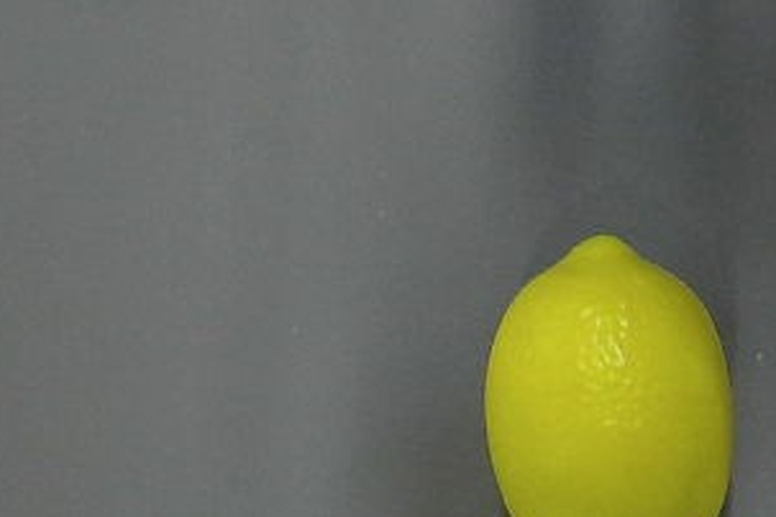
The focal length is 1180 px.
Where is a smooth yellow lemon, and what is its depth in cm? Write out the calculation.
Pixel: (610, 390)
Edge pixels: (487, 421), (731, 421)
Size in pixels = 731 - 487 = 244 px
Real size ≈ 6.1 cm
Depth = focal length * real size / size in pixels = 1180 * 6.1 / 244 = 29.5 cm
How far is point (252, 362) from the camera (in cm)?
36.4
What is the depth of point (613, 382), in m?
0.284
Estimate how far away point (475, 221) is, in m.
0.360
